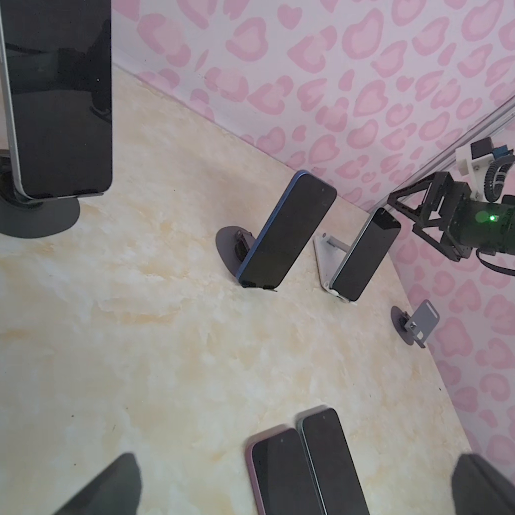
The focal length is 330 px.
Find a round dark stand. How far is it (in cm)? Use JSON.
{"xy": [400, 318], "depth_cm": 73.1}
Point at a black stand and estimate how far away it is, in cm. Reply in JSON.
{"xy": [12, 214], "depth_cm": 27.1}
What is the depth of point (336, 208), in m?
0.773
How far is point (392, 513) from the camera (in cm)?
43.0
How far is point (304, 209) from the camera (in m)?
0.382
